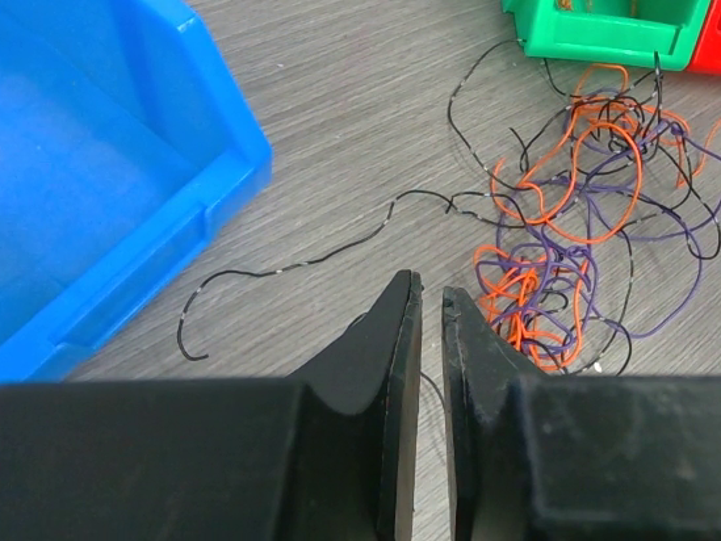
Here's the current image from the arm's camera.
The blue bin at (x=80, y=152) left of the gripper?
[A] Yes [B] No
A
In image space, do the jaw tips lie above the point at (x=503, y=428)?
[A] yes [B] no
A
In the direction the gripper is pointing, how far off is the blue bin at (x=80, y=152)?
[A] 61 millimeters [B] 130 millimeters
B
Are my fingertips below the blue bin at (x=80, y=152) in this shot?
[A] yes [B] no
A
